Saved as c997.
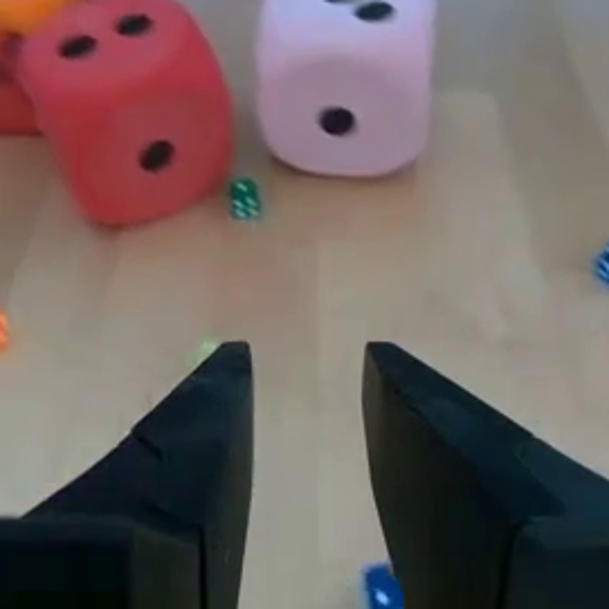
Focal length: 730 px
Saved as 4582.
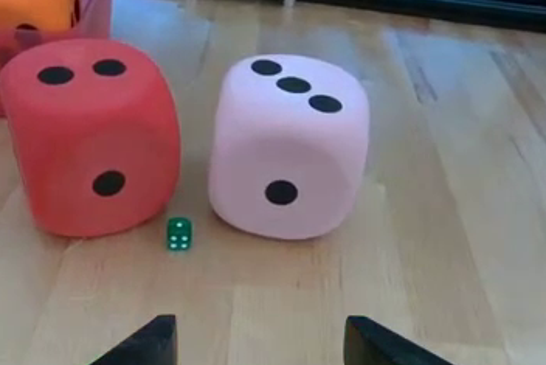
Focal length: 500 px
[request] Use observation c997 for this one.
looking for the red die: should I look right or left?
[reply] Left.
